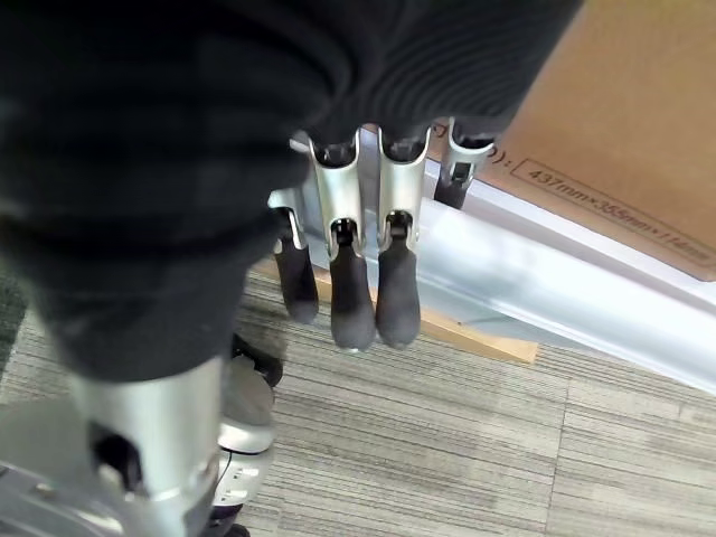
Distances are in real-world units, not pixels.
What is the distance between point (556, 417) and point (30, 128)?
2.519 feet

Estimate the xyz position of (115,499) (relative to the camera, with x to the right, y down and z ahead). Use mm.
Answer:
(-43, 41, 67)

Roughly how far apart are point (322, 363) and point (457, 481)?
12.04 inches

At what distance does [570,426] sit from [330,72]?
761 mm

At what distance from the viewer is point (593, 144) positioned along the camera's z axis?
5.39 inches

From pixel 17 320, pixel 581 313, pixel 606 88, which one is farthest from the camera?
pixel 17 320

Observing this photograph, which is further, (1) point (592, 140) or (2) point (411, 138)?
(1) point (592, 140)

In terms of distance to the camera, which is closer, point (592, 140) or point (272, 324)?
point (592, 140)

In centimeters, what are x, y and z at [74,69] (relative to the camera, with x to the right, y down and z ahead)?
(-3.1, -2.5, 4.0)

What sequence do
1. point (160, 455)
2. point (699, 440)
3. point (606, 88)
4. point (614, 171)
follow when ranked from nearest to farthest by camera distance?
point (160, 455) < point (606, 88) < point (614, 171) < point (699, 440)

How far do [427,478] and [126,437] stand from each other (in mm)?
637

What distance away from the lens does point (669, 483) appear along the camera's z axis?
631 millimetres

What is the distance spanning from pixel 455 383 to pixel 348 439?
0.211 meters

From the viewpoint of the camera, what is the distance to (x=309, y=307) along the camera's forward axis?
13.6 cm

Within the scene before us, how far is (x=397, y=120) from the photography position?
0.078 m

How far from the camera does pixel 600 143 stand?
0.136 metres

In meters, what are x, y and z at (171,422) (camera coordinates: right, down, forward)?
(-0.030, 0.024, 0.063)

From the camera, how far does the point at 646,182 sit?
14.5cm

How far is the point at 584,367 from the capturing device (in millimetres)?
647

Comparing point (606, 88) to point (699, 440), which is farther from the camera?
point (699, 440)

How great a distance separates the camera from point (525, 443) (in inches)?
24.34

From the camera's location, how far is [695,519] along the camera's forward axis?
62.5 centimetres
